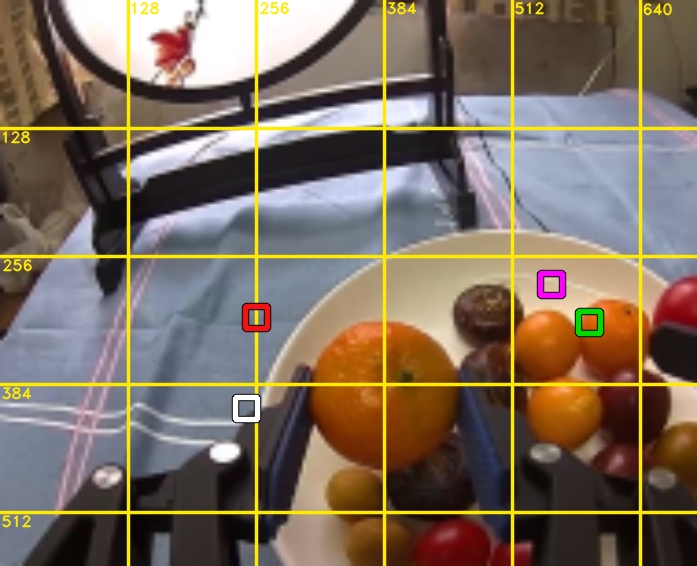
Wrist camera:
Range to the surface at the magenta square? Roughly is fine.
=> about 233 millimetres
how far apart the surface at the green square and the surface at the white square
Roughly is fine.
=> about 197 millimetres
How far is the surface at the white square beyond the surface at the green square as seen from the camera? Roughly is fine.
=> about 43 millimetres
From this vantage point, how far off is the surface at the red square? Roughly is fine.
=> about 280 millimetres
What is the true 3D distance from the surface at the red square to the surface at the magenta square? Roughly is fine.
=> about 201 millimetres
